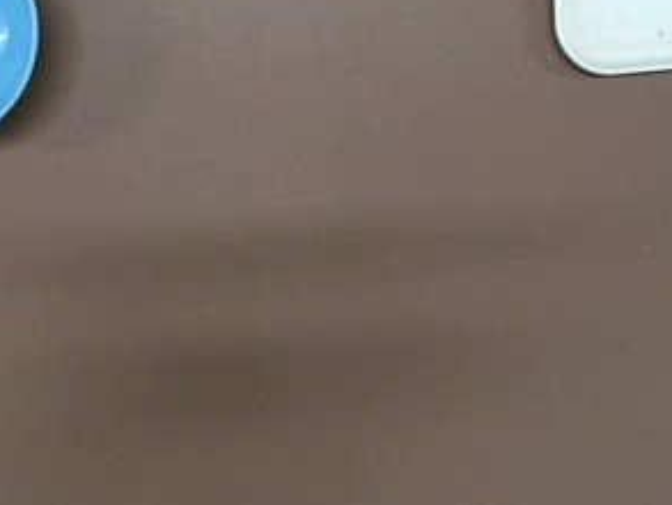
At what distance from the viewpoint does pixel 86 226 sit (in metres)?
0.55

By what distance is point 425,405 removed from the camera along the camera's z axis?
1.929 ft

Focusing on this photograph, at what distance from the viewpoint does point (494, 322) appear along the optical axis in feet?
1.90

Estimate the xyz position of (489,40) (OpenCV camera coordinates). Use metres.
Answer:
(0.092, -0.129, 0.543)

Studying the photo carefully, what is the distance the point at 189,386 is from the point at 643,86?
34.0cm

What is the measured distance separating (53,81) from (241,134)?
4.72 inches

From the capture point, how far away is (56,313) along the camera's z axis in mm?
558

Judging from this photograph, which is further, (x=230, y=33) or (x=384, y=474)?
(x=384, y=474)

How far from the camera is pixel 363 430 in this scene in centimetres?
58.9

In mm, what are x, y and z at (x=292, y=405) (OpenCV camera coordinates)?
(-29, 98, 581)

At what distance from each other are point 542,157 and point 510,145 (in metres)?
0.02

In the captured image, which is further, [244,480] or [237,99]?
[244,480]

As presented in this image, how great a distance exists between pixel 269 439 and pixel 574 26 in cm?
32.2

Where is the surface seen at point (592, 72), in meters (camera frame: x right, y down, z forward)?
(0.155, -0.110, 0.549)

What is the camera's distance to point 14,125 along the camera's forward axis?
0.53 m

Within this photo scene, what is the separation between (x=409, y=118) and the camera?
1.801 ft

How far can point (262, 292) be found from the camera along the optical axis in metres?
0.56

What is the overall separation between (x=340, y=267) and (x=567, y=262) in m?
0.14

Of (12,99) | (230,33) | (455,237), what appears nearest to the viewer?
(12,99)

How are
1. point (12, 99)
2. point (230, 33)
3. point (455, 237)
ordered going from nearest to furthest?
point (12, 99), point (230, 33), point (455, 237)

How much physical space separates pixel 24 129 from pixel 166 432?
0.21 metres

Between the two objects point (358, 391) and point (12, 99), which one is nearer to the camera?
point (12, 99)

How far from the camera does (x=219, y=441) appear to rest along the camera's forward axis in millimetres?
583
